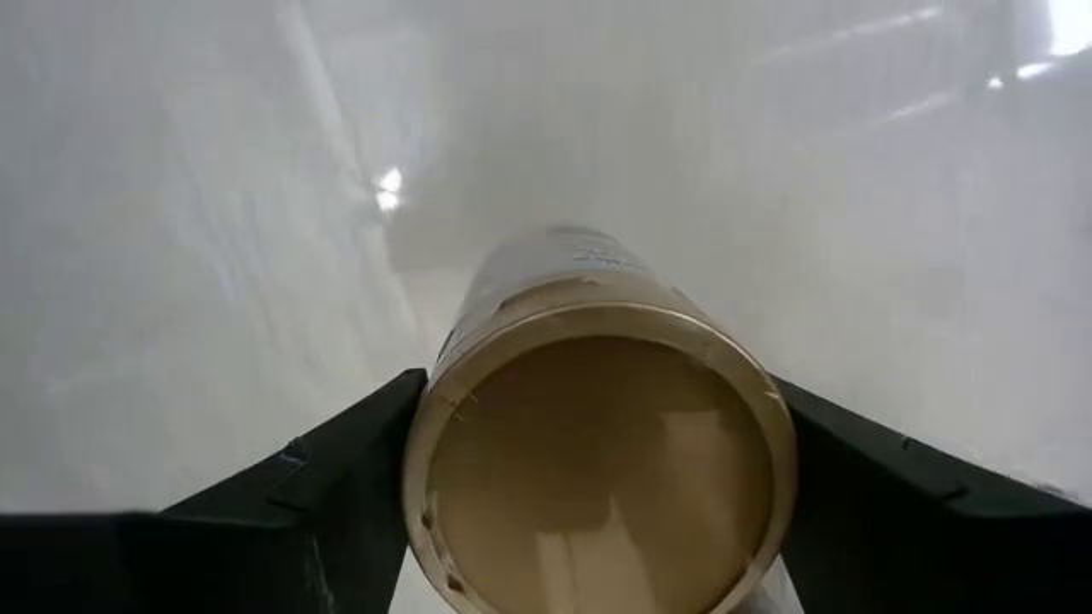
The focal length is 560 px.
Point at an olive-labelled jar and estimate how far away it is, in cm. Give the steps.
Position in the image: (601, 468)
Edge pixels: (415, 420), (789, 420)
Apparent span = 789 − 415 = 374 px
True span ≈ 5.6 cm
Distance = focal length × true span ÷ apparent span = 560 × 5.6 ÷ 374 = 8.4 cm
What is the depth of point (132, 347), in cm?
27.0
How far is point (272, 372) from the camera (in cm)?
27.9
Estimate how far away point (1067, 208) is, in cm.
30.2
